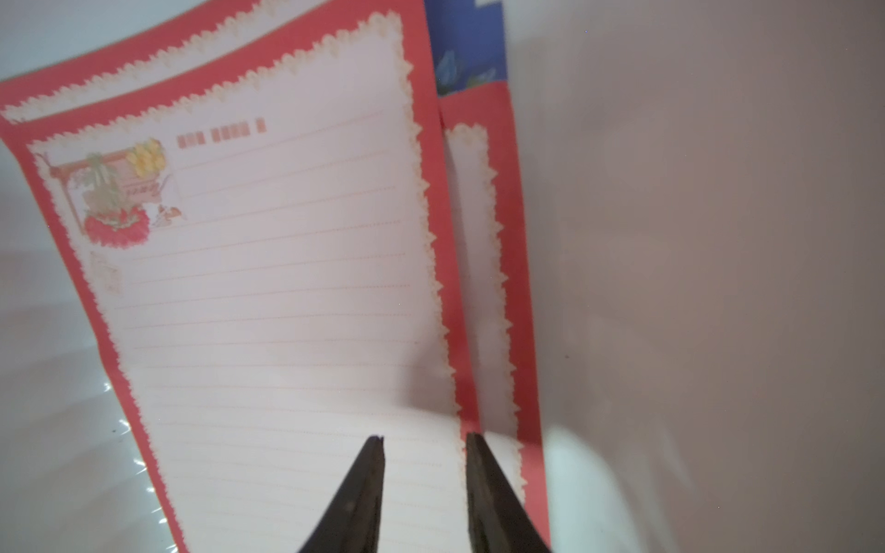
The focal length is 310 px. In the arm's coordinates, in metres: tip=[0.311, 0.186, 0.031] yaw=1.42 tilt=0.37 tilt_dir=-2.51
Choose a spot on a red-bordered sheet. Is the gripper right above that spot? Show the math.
Red-bordered sheet: pixel (69, 214)
Where the gripper would land: (443, 413)
Offset right in the picture: about -0.163 m
Offset up in the picture: about 0.065 m
Picture right, in the arm's axes = (cos(yaw), sin(yaw)) = (cos(1.42), sin(1.42)) = (0.150, 0.989)
Picture up, in the arm's axes = (-sin(yaw), cos(yaw)) = (-0.989, 0.150)
Move = offset right * picture right + offset up * picture up = -0.163 * (0.150, 0.989) + 0.065 * (-0.989, 0.150) = (-0.089, -0.151) m
Goal = tip + move = (0.311, 0.186) + (-0.089, -0.151) = (0.222, 0.035) m
Length of the move = sqrt((-0.089)^2 + (-0.151)^2) = 0.175 m
Lined up (within 0.02 m)? 0.175 >= 0.02, so no
